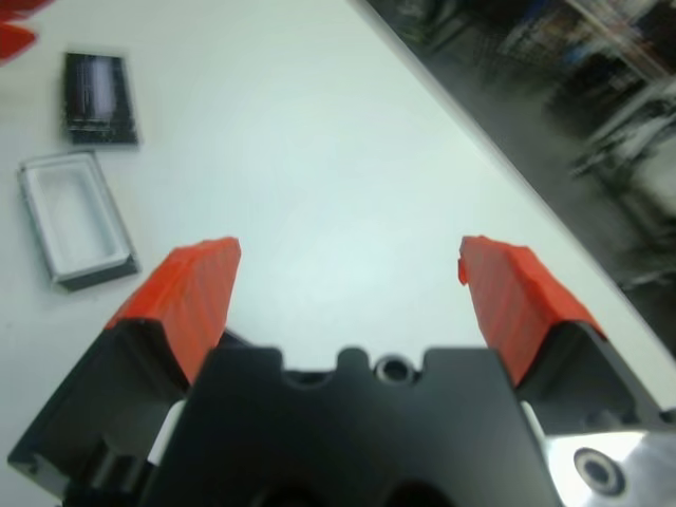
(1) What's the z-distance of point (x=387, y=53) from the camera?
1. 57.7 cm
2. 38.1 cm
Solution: 1.
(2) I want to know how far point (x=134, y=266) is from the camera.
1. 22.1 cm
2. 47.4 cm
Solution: 1.
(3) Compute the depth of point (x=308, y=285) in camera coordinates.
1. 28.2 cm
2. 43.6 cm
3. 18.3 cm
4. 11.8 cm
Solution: 1.
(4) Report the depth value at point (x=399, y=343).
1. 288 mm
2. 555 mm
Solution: 1.
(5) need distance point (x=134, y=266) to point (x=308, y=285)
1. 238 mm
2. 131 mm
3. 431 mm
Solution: 2.
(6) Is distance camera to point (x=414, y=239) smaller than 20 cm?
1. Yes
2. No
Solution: 2.
